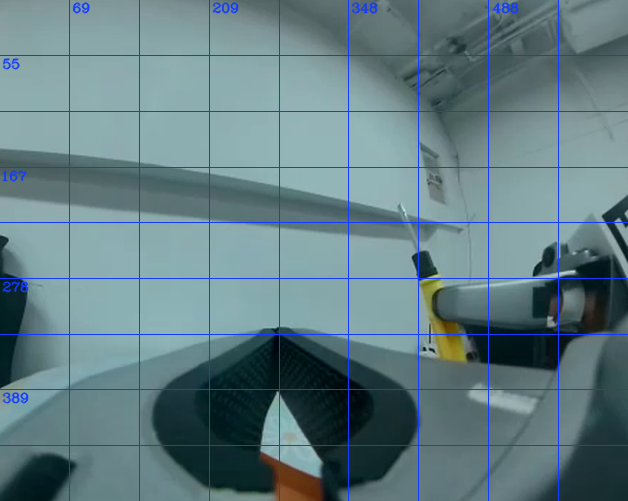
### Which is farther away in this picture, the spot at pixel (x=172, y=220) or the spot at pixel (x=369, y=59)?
spot at pixel (x=369, y=59)

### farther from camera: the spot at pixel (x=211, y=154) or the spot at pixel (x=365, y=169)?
spot at pixel (x=365, y=169)

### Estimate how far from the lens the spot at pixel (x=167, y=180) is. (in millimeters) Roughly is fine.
773

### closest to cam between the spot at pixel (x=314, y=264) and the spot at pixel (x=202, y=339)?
spot at pixel (x=202, y=339)

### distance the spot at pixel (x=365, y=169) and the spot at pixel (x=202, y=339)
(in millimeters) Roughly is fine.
1291

